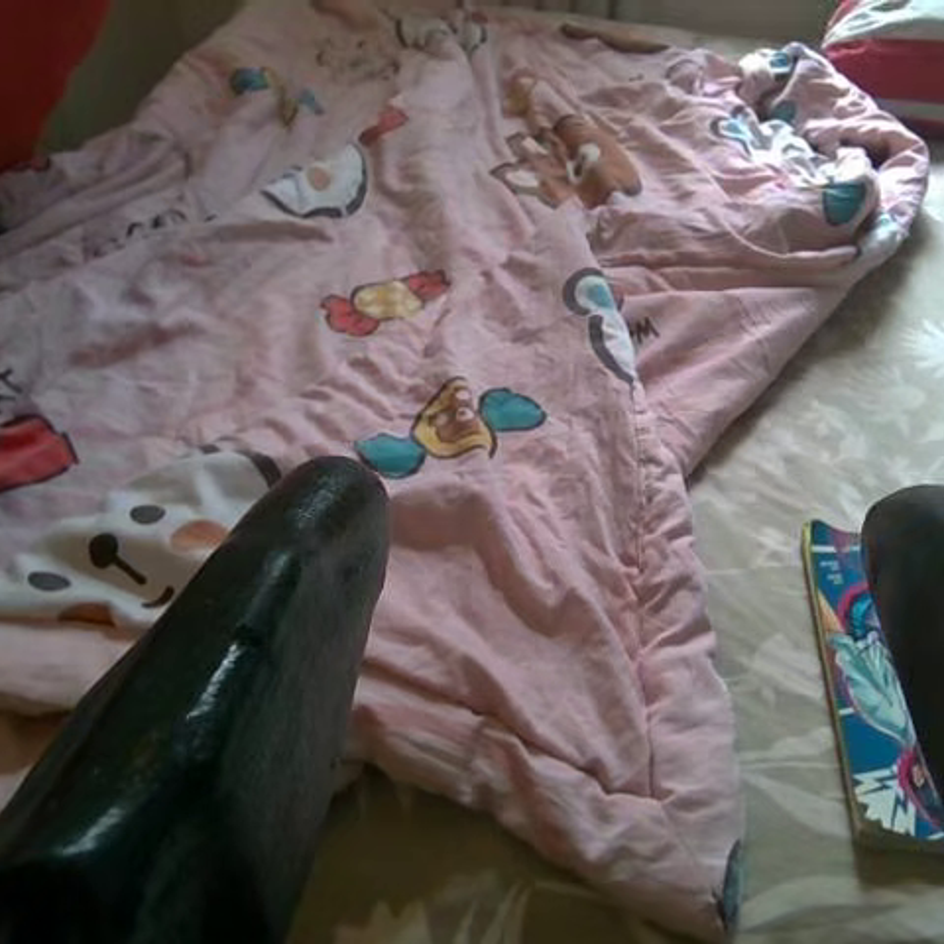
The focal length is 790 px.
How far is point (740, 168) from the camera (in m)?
0.913
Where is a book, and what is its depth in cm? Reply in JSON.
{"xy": [891, 795], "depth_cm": 40.1}
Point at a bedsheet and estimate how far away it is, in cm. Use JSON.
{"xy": [498, 256], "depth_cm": 70.7}
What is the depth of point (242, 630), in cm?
6.3
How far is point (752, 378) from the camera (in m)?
0.624
